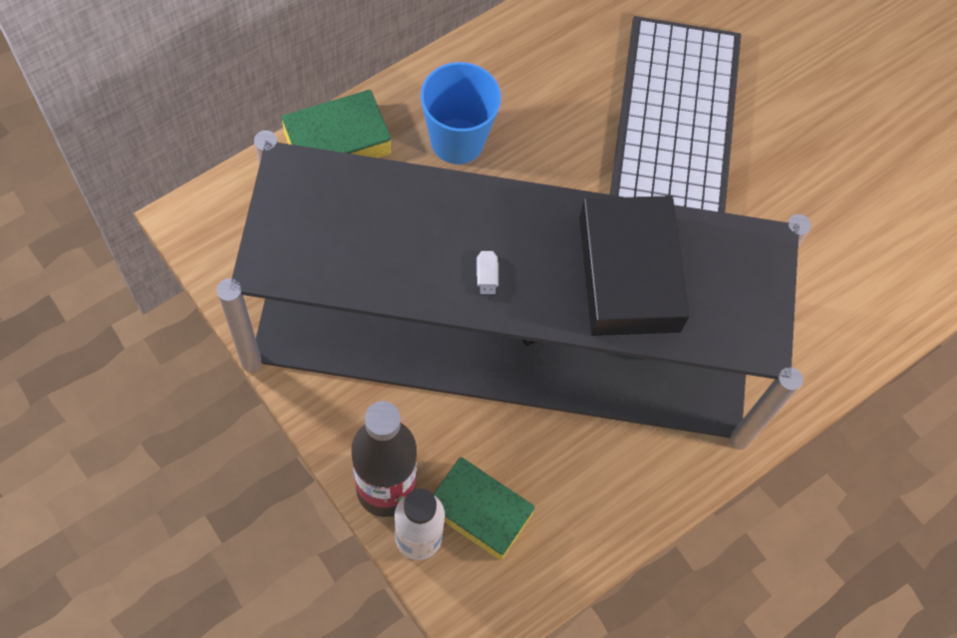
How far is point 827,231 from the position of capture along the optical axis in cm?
143.4

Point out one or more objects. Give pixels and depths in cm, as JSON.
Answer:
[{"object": "box", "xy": [633, 265], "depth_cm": 114.8}]

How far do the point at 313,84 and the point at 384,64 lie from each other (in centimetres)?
13.6

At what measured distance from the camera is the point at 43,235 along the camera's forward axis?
2.183 m

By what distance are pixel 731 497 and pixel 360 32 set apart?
2.995 feet

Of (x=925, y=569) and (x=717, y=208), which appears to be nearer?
(x=717, y=208)

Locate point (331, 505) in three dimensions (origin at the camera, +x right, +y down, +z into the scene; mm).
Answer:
(-235, 299, 2032)

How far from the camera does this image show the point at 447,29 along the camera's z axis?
1997 mm

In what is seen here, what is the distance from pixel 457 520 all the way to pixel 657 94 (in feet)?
1.826

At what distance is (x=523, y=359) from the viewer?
1.346 m

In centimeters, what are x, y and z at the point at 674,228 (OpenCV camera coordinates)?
(17.9, -8.3, 116.5)

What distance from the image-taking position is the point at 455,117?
145.6cm

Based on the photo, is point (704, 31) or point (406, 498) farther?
point (704, 31)

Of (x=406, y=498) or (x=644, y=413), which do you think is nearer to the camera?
(x=406, y=498)

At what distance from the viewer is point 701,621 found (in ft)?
6.543

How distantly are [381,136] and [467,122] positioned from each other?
10.9cm

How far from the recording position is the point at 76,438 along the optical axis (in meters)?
2.050

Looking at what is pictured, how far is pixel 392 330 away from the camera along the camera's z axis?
1.350m
